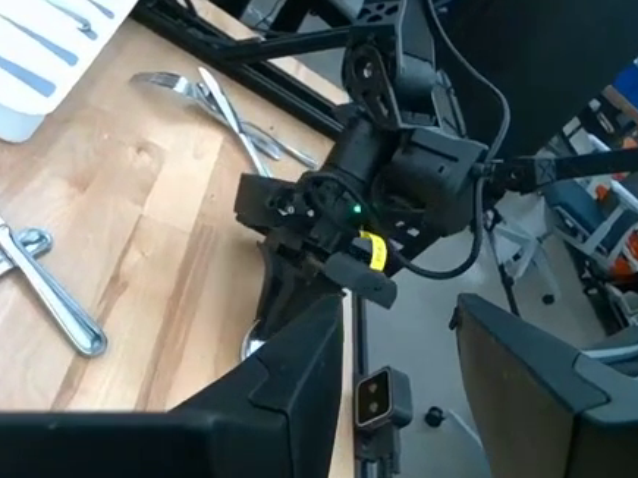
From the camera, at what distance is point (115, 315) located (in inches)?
14.26

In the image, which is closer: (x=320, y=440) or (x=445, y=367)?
(x=320, y=440)

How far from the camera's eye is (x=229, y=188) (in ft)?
1.729

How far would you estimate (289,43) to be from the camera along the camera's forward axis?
0.623m

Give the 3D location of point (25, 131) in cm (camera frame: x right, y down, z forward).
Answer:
(-23.5, -8.7, 39.6)

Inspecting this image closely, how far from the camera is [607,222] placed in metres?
2.484

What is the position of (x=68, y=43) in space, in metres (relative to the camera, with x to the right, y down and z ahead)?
(-0.255, -0.200, 0.499)

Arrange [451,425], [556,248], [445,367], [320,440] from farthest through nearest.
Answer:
[556,248] → [445,367] → [451,425] → [320,440]

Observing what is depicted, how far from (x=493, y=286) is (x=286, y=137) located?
2.254 metres

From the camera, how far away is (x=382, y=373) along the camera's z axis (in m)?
0.423

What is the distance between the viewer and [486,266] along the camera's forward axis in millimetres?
2729

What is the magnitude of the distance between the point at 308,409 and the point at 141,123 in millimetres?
492

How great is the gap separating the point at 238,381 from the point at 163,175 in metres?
0.443

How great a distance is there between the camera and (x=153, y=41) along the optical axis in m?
0.611

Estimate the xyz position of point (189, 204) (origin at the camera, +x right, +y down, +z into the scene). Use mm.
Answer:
(-126, -34, 477)

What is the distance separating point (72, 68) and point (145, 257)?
0.219m

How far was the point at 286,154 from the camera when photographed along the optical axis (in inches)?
24.94

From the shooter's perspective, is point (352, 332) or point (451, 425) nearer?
point (352, 332)

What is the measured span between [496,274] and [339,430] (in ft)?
8.367

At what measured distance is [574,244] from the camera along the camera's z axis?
2.607 m

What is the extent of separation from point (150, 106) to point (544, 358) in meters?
0.536

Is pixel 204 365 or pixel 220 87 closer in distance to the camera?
pixel 204 365

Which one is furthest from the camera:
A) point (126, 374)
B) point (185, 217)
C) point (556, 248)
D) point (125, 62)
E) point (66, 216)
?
point (556, 248)
